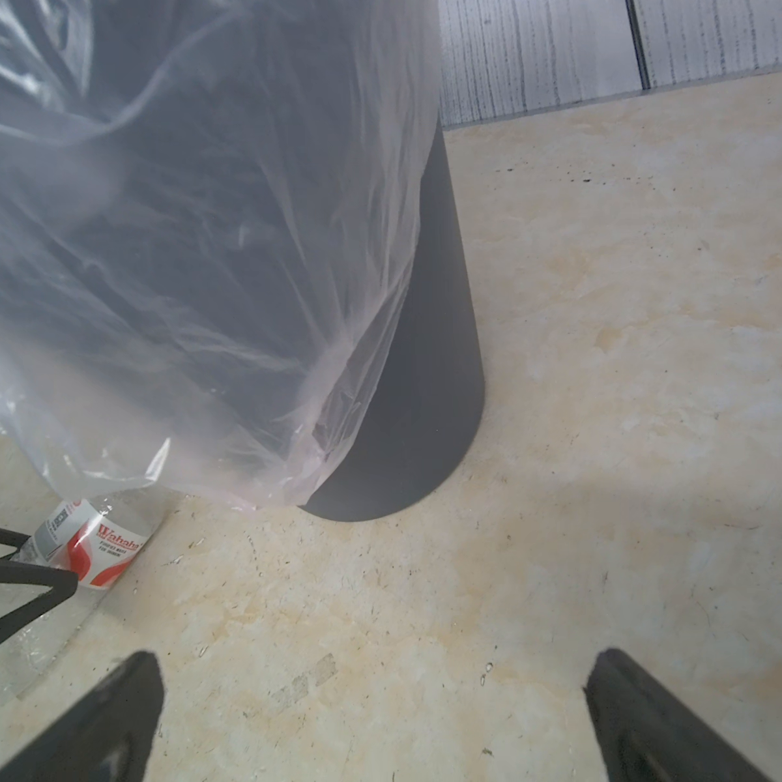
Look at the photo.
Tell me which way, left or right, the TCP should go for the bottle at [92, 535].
The bottle at [92, 535]? left.

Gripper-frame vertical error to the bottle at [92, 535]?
Move the gripper 140 millimeters down.

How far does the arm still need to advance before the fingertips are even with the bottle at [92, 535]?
Roughly 187 millimeters ahead of the tips.

